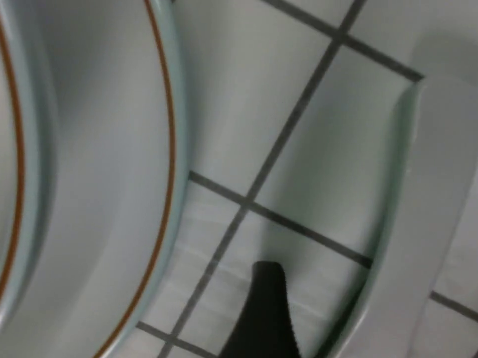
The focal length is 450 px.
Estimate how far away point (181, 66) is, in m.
0.10
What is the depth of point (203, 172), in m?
0.11
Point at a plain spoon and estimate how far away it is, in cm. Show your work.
Location: (435, 188)
Edges: (387, 216), (452, 237)
Span in pixels = sqrt((452 - 387)^2 + (237 - 216)^2) = 68 px
Physical span ≈ 1.7 cm
Depth = focal length * physical span / span in pixels = 450 * 1.7 / 68 = 11.2 cm
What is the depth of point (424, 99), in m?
0.10
